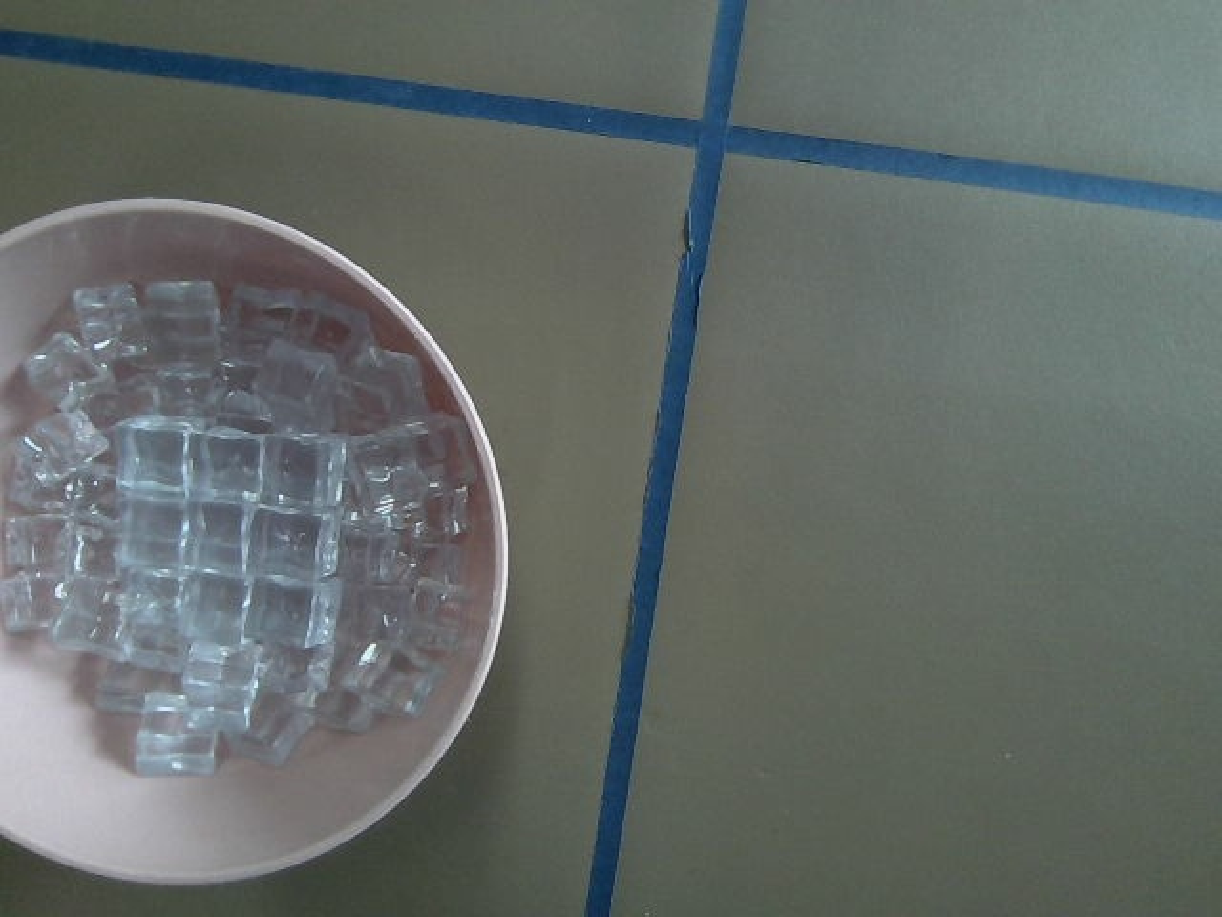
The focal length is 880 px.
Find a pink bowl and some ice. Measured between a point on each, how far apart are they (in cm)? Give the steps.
Pink bowl: pixel (73, 803), depth: about 28.4 cm
Ice: pixel (176, 740), depth: about 30.5 cm
Offset across the image: about 2.8 cm
Depth offset = 30.5 - 28.4 = 2.1 cm
Total distance = sqrt(offset across the image^2 + depth offset^2) = sqrt(2.8^2 + 2.1^2) = 3.5 cm
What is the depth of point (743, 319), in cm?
34.1
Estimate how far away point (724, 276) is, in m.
0.340
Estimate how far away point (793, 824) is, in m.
0.355
